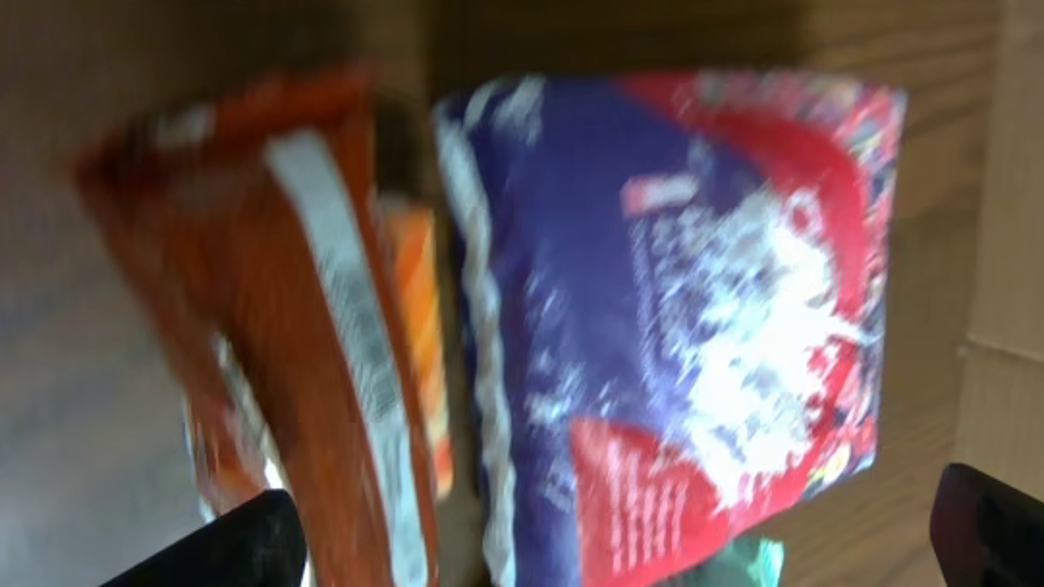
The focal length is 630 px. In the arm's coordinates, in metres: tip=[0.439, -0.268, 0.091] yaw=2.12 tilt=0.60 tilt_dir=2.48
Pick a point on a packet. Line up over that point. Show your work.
Packet: at (672, 197)
Spot straight below the gripper: (453, 398)
Error right in the picture ~ 0.040 m
Error up in the picture ~ 0.047 m
Picture right, in the arm's axes = (cos(yaw), sin(yaw)) = (cos(2.12), sin(2.12)) = (-0.522, 0.853)
Picture up, in the arm's axes = (-sin(yaw), cos(yaw)) = (-0.853, -0.522)
Move = error right * picture right + error up * picture up = 0.040 * (-0.522, 0.853) + 0.047 * (-0.853, -0.522) = (-0.061, 0.010) m
Goal = tip + move = (0.439, -0.268) + (-0.061, 0.010) = (0.378, -0.258) m
Distance to move = sqrt((-0.061)**2 + 0.010**2) = 0.062 m
Lined up to begin with (within 0.02 m)? 0.062 >= 0.02, so no
